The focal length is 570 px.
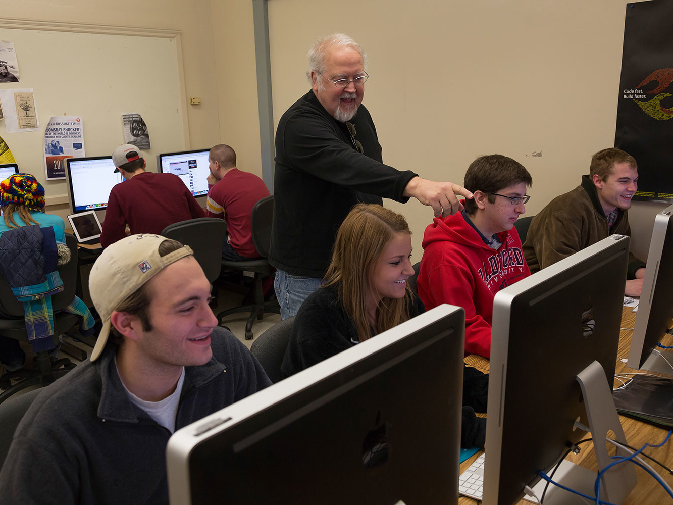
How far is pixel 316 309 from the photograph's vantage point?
1.45m

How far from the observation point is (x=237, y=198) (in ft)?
12.7

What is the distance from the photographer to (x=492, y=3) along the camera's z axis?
3036mm

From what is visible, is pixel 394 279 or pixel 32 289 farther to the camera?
pixel 32 289

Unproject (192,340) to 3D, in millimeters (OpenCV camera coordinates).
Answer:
(-260, 158, 1027)

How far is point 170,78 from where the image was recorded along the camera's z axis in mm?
4415

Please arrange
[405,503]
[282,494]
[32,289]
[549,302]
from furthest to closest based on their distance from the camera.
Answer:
[32,289], [549,302], [405,503], [282,494]

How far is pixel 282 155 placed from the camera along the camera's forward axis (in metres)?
1.89

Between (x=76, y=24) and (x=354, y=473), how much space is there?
4126 mm

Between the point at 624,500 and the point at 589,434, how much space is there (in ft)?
0.76

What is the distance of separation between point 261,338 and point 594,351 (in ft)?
2.85

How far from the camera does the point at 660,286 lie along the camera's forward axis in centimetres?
138

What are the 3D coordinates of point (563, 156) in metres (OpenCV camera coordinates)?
(1.17, -0.50, 2.97)

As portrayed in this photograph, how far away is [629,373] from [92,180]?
3433 mm

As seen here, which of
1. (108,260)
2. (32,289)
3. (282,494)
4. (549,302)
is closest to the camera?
(282,494)

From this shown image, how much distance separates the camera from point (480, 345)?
169 cm

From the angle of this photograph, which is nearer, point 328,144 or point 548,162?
point 328,144

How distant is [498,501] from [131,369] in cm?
66

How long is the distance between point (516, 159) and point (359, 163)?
5.97ft

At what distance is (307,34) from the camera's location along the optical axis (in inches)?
155

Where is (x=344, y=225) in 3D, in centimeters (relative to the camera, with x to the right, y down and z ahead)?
(2, -7, 156)

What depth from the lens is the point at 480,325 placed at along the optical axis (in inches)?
68.7

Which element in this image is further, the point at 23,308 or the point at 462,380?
the point at 23,308
